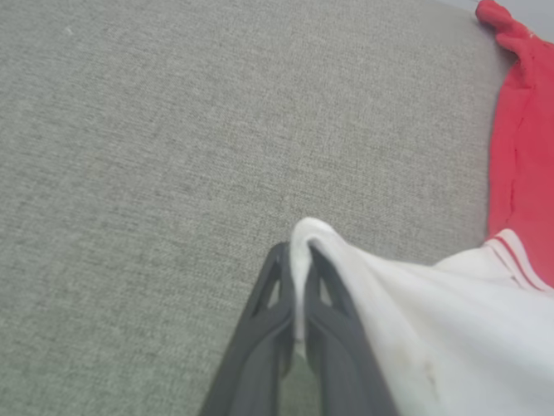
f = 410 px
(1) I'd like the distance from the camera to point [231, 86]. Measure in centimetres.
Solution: About 19.1 cm
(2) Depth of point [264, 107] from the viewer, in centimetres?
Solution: About 18.6 cm
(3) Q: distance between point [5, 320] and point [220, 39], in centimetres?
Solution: About 16.0 cm
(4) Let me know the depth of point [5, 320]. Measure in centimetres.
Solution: About 11.7 cm
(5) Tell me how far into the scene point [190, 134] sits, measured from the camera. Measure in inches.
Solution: About 6.6 in
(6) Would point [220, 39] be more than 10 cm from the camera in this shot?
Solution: Yes
